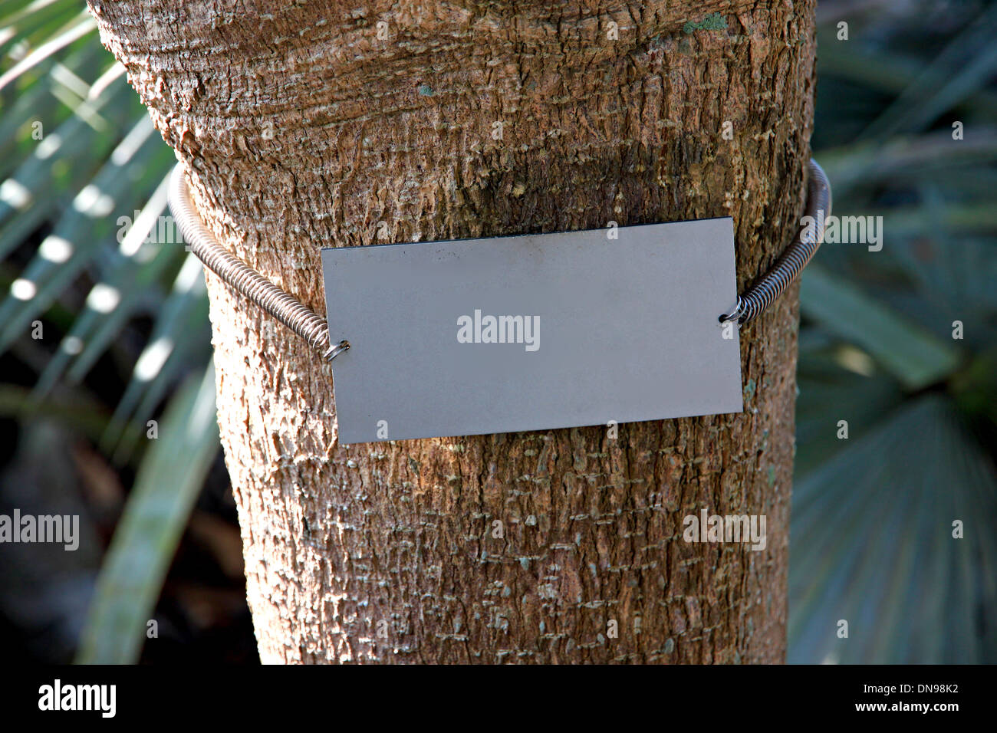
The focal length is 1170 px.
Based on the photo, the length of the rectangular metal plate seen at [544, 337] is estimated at 12.4 centimeters.
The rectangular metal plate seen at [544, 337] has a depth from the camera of 35.5 centimeters.
